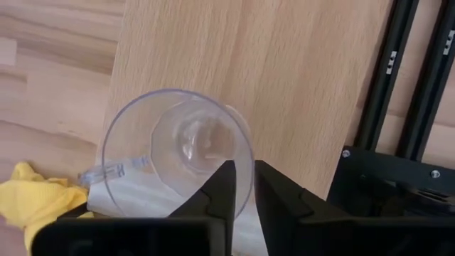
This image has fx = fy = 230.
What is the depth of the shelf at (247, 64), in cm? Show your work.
Actual span ≈ 19.6 cm
Opposite edges: (121, 26), (359, 99)
Span in the image = √((359 − 121)² + (99 − 26)²) = 249 px
Depth = focal length × actual span ÷ span in the image = 230 × 19.6 ÷ 249 = 18.1 cm
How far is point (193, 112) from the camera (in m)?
0.184
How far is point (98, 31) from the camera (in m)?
0.348
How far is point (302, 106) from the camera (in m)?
0.173
